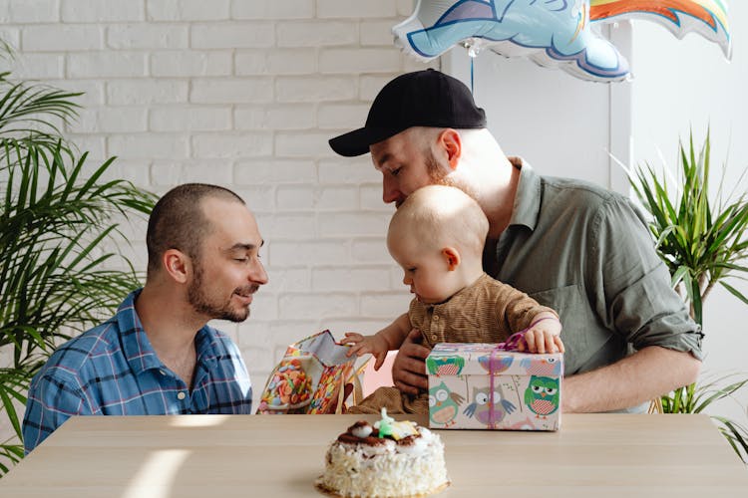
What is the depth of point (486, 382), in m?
1.426
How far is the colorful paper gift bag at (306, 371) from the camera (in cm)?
201.8
